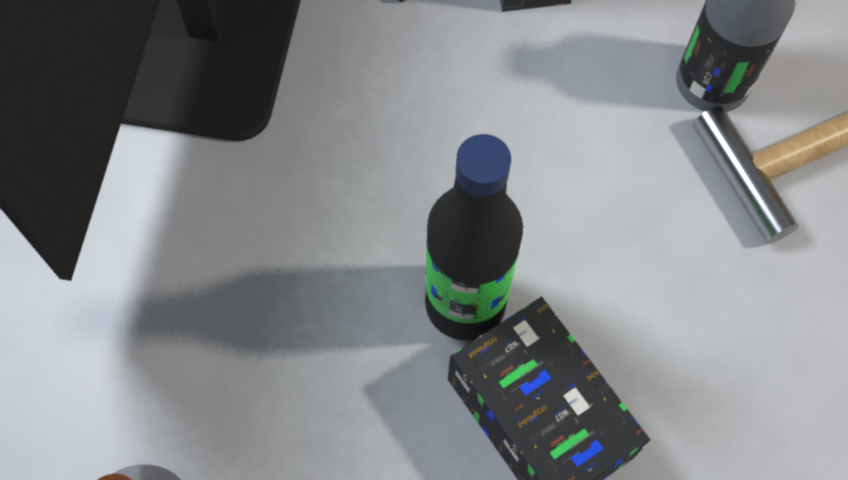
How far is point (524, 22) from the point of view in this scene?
901 mm

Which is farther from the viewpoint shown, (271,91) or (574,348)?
(271,91)

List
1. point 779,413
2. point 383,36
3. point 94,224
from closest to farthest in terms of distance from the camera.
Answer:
point 779,413 → point 94,224 → point 383,36

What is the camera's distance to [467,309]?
73.1 cm

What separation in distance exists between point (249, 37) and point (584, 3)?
278 millimetres

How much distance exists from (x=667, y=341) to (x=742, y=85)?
206 mm

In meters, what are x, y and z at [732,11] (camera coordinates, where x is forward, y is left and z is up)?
(0.763, -0.216, 0.160)

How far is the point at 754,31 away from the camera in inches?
30.11

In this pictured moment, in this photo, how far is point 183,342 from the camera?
79.1cm

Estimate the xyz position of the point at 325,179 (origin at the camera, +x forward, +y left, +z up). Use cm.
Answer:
(84.4, 7.6, 4.7)

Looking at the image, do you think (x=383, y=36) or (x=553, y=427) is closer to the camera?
(x=553, y=427)

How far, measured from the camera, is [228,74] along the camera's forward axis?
0.868m

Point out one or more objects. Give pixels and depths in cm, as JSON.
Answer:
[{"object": "bottle", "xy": [473, 243], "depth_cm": 64.8}, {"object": "hammer", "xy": [766, 165], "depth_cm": 82.4}]

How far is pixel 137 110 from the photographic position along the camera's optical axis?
0.855 metres

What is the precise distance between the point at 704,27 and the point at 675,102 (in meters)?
0.088

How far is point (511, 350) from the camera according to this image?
0.728 meters

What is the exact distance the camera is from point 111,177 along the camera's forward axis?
84.3cm

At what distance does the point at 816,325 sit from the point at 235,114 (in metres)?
0.468
